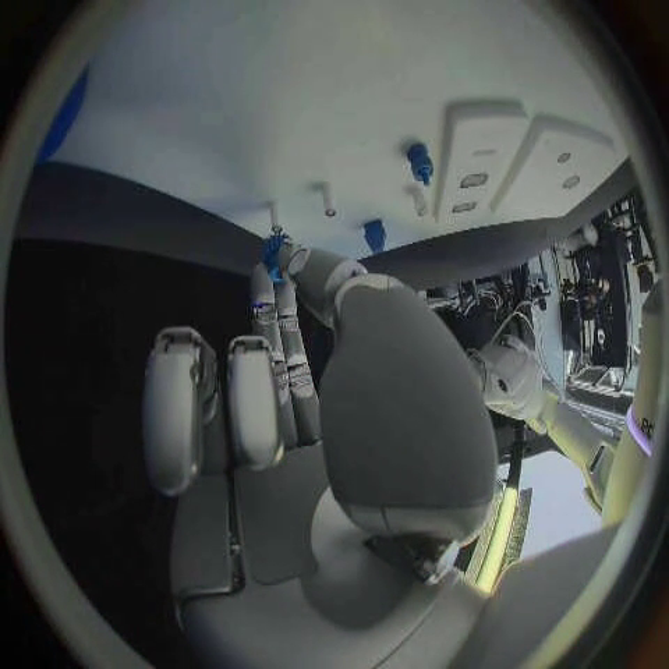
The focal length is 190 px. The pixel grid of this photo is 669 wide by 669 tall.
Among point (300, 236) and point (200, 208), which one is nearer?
point (200, 208)

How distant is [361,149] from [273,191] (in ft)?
0.210

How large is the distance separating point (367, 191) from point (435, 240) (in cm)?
15.1

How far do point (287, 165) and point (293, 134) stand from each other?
0.066ft

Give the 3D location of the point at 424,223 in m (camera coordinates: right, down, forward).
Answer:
(0.107, -0.101, 0.182)

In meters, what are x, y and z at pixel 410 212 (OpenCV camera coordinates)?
(0.080, -0.098, 0.162)

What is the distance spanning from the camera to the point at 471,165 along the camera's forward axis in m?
0.088

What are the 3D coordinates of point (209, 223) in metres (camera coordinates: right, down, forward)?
(-0.100, -0.075, 0.128)

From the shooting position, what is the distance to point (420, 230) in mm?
198

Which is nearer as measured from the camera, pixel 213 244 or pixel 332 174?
pixel 332 174

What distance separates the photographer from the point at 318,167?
0.340ft

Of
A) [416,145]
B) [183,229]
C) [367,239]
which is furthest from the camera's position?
[367,239]

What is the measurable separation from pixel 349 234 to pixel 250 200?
0.364 feet

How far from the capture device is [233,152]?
0.078 meters

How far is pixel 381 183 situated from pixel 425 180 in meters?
0.038

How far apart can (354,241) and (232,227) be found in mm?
135

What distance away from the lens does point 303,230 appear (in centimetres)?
17.3

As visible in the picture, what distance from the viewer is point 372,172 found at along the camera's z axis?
0.366 feet

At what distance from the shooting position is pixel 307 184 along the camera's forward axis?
0.116 m

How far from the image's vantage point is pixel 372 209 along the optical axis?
0.155 meters

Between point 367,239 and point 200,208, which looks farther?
point 367,239

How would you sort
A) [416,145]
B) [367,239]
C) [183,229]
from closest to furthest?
1. [416,145]
2. [183,229]
3. [367,239]

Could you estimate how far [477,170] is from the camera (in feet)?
0.301
